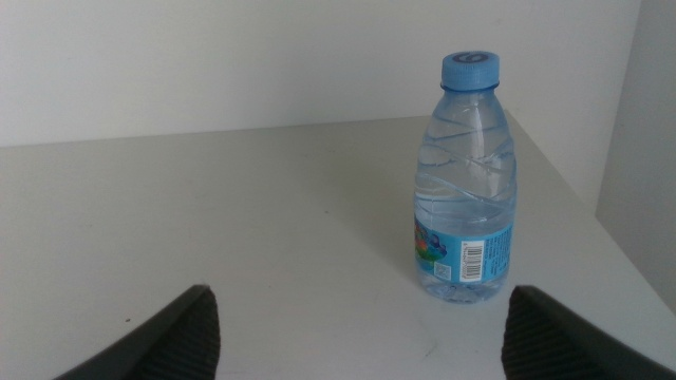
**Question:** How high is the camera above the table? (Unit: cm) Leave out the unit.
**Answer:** 25.1

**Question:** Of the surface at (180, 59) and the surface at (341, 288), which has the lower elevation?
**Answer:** surface at (341, 288)

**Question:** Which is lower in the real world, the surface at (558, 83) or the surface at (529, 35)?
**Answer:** surface at (558, 83)

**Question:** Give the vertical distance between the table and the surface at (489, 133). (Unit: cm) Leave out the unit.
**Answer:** 12.9

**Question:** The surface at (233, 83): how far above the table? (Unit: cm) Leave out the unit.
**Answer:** 6.5

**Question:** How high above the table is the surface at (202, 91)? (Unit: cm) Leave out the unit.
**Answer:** 5.7

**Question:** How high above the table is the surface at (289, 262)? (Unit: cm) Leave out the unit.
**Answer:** 0.0

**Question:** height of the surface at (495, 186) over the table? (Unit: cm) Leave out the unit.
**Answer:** 9.7

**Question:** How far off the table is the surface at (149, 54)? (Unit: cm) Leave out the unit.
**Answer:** 10.8

